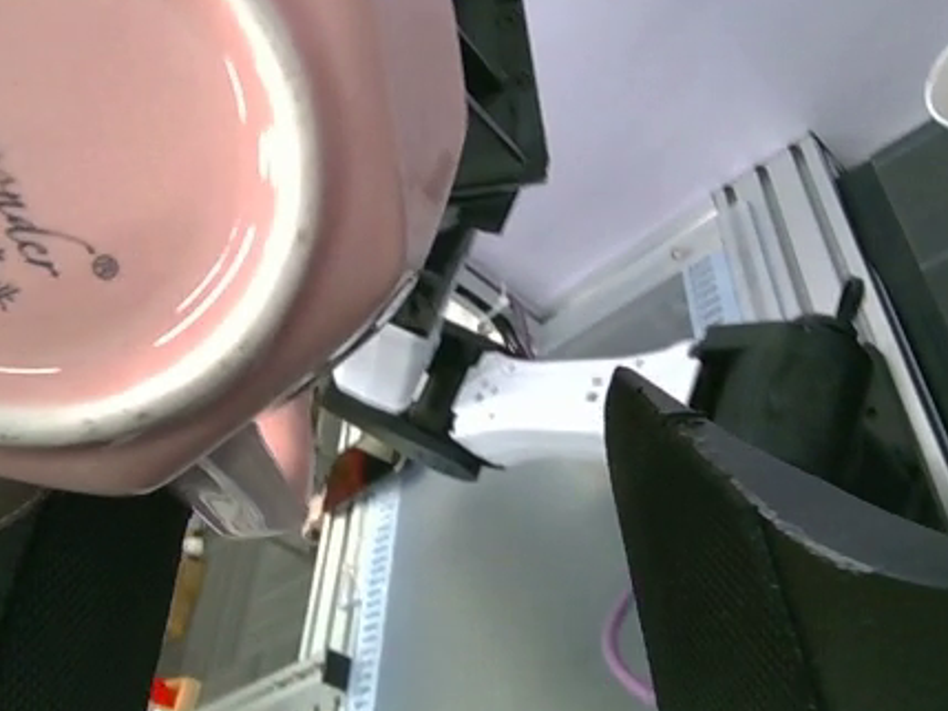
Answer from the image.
What's the distance from the claw tips to the pink mug in cm? Answer in JSON.

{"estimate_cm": 9.1}

